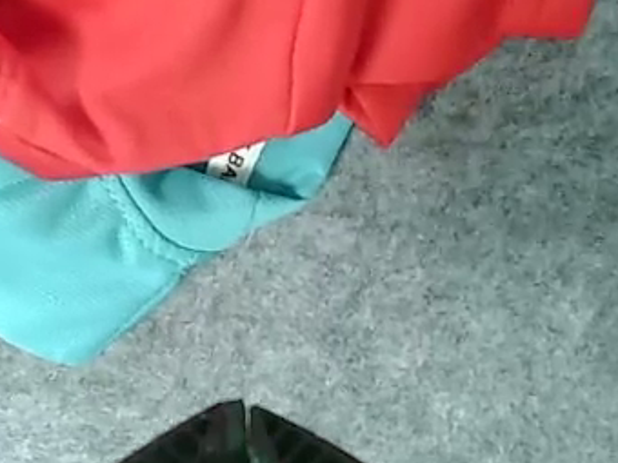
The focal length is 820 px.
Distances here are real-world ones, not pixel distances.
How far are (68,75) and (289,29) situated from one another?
35 mm

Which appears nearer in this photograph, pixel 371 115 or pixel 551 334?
pixel 371 115

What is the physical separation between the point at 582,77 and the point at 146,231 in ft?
0.343

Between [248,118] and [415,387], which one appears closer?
[248,118]

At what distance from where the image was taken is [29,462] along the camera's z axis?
0.709 ft

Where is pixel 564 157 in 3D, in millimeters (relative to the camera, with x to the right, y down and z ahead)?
(60, -17, 195)

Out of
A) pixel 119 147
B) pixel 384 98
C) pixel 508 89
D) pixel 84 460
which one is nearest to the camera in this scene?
pixel 119 147

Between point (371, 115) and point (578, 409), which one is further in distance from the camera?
point (578, 409)

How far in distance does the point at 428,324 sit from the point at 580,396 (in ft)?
0.141

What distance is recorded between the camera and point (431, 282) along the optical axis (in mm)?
202

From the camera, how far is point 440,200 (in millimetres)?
198

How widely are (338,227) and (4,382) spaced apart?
3.81 inches

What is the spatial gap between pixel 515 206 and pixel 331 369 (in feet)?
0.199

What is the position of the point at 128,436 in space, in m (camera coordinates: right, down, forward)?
(-0.048, 0.054, 0.213)

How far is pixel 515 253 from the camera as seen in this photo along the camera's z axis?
0.655 feet

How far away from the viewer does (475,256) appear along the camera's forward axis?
200mm

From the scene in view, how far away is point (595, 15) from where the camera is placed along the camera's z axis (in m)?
0.189

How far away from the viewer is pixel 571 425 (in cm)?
20.8

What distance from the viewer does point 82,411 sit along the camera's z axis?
21.2 cm

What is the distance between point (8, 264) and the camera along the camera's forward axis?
0.177m

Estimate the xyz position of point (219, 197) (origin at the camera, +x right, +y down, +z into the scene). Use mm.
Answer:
(-20, -8, 180)

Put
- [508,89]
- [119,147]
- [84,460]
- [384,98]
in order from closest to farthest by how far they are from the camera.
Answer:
[119,147]
[384,98]
[508,89]
[84,460]
